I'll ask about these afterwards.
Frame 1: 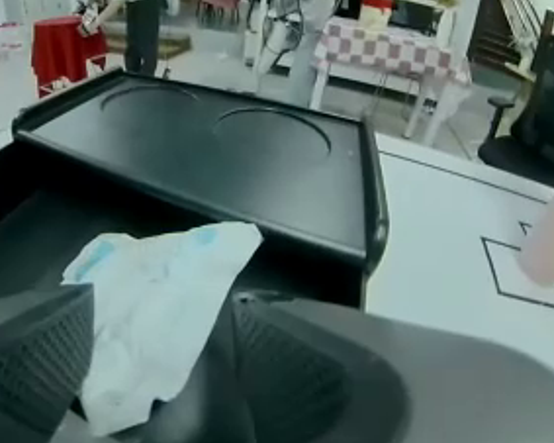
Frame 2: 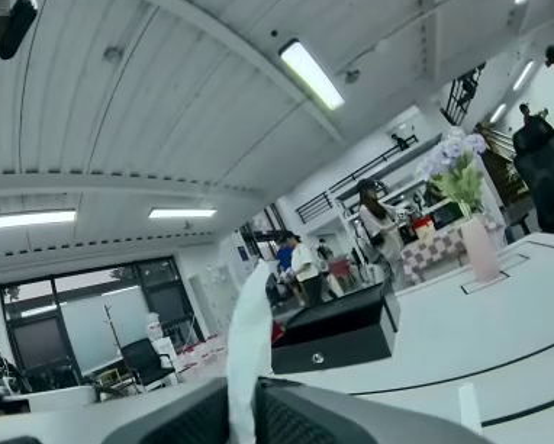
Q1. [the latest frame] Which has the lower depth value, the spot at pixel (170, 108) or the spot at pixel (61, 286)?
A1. spot at pixel (170, 108)

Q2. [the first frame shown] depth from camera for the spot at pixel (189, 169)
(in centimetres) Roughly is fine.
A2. 15

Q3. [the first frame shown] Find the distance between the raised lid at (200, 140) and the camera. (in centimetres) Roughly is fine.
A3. 18

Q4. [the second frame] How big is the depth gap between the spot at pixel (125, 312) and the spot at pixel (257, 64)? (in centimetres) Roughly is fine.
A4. 155

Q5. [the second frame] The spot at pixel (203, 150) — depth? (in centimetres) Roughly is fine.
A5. 282

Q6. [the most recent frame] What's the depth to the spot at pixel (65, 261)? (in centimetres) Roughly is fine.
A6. 279

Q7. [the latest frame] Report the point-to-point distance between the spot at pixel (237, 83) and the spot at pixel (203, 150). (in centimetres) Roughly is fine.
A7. 100

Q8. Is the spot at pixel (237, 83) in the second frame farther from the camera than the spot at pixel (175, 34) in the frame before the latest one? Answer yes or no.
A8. No.

